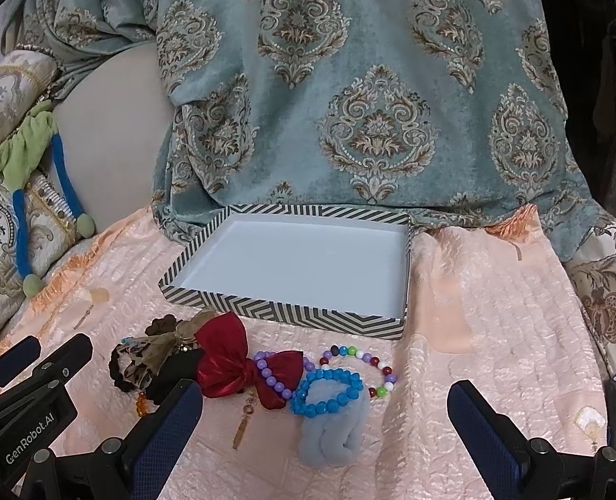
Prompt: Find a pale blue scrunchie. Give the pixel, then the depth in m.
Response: x=332, y=433, 0.18 m

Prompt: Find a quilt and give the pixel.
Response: x=483, y=324

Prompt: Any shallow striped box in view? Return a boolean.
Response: True

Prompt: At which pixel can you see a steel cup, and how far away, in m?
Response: I can't see the steel cup here.

